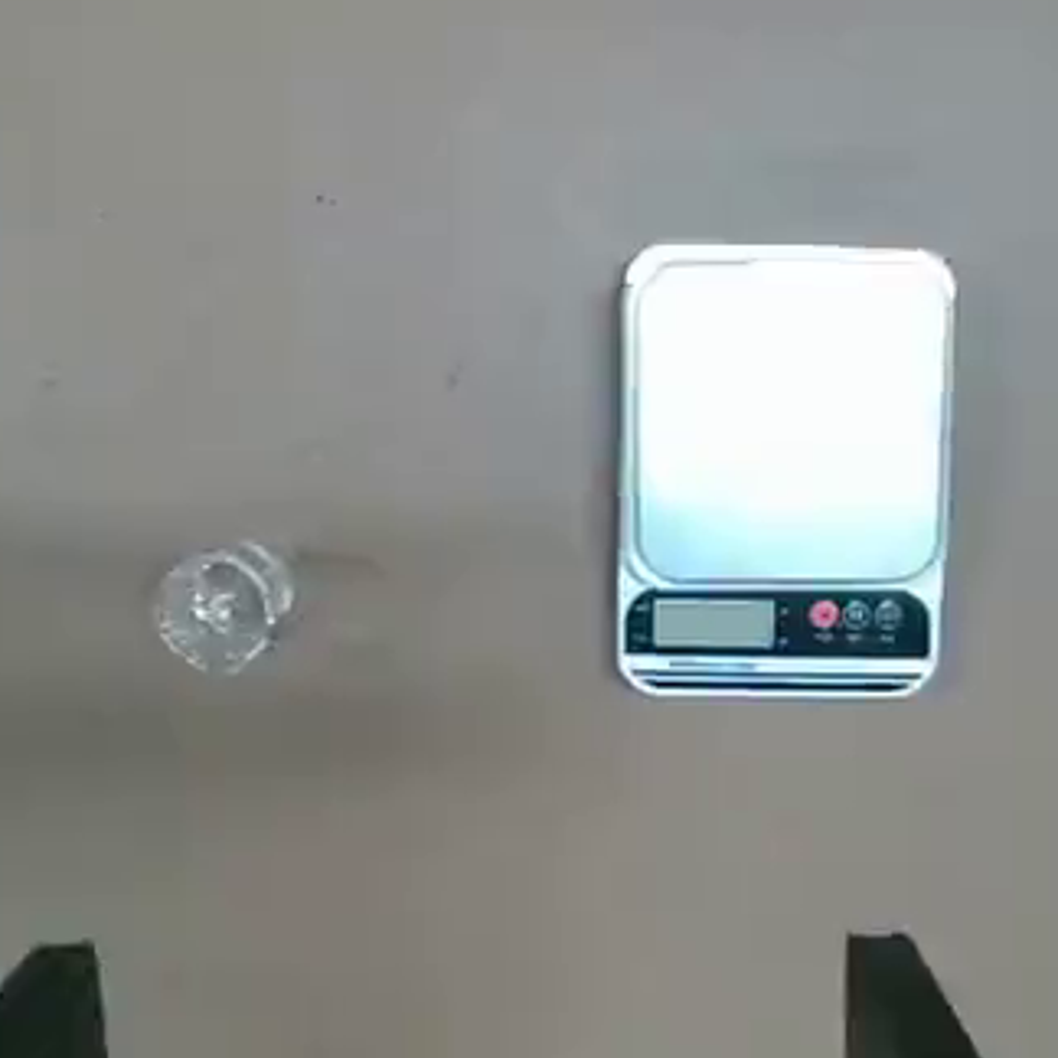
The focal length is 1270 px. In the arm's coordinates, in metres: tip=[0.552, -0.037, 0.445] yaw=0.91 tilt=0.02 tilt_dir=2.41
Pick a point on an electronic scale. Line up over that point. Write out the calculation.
Electronic scale: pixel (788, 367)
Spot straight below the gripper: (540, 533)
Error right in the picture ≈ 0.109 m
Error up in the picture ≈ 0.075 m
Picture right, in the arm's axes = (cos(yaw), sin(yaw)) = (cos(0.91), sin(0.91)) = (0.614, 0.790)
Picture up, in the arm's axes = (-sin(yaw), cos(yaw)) = (-0.790, 0.614)
Move = error right · picture right + error up · picture up = 0.109 · (0.614, 0.790) + 0.075 · (-0.790, 0.614) = (0.008, 0.132) m
Goal = tip + move = (0.552, -0.037) + (0.008, 0.132) = (0.560, 0.095) m
Distance to move = √(0.008² + 0.132²) = 0.132 m
Already lined up (within 0.02 m)? 0.132 ≥ 0.02, so no
